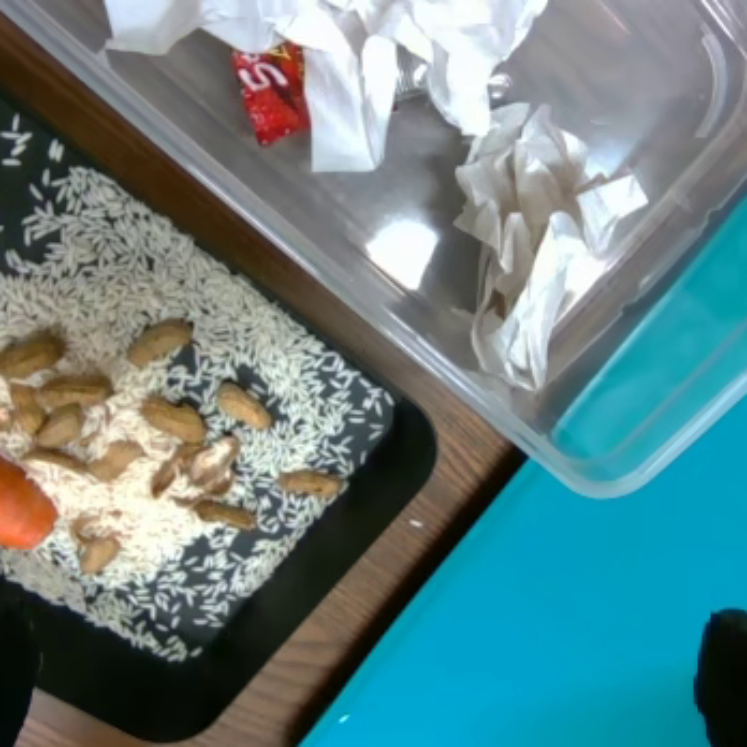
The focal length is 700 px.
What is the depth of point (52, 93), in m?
0.253
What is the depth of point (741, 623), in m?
0.087
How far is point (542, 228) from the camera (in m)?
0.226
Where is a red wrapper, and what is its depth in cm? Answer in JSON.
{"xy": [269, 71], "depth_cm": 22.5}
